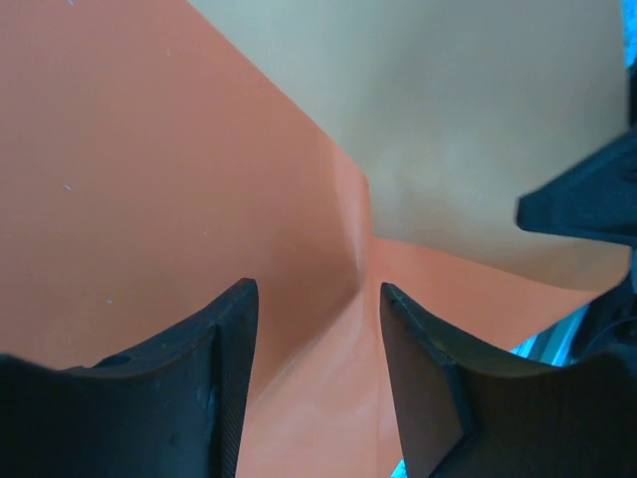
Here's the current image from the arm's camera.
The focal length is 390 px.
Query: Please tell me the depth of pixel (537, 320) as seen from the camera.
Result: 265 millimeters
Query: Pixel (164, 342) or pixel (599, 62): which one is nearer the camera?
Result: Pixel (164, 342)
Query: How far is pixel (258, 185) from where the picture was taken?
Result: 196 millimeters
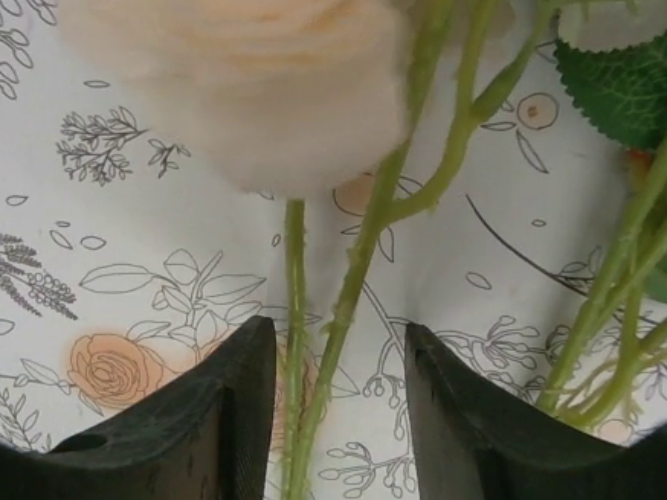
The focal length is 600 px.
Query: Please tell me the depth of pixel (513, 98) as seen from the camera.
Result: 128 millimeters
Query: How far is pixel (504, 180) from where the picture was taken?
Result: 135 millimeters
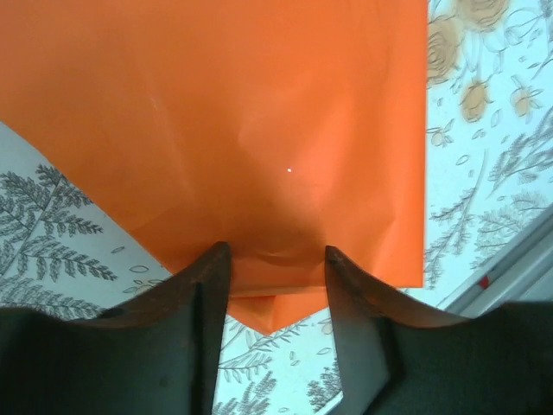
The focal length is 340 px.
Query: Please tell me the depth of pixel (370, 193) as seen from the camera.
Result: 161 millimeters
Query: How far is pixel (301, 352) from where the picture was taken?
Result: 183 millimeters
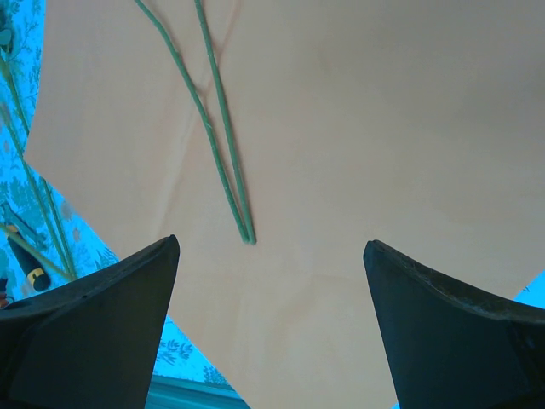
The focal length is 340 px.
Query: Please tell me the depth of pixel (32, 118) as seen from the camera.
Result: 483 millimeters
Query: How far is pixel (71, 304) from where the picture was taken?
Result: 75 millimeters
